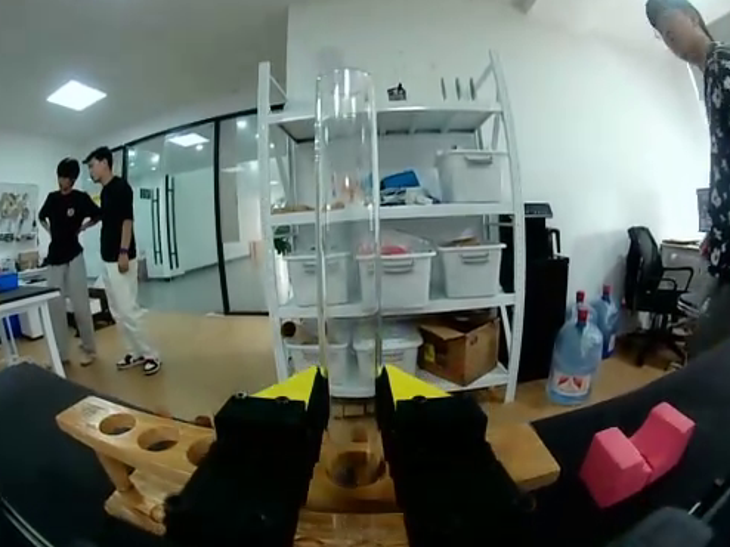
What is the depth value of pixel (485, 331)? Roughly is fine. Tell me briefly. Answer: Looks like 137 cm.
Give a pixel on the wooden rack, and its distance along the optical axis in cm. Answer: (130, 444), 9 cm
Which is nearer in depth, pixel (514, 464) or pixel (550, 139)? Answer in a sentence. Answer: The closer one is pixel (514, 464).
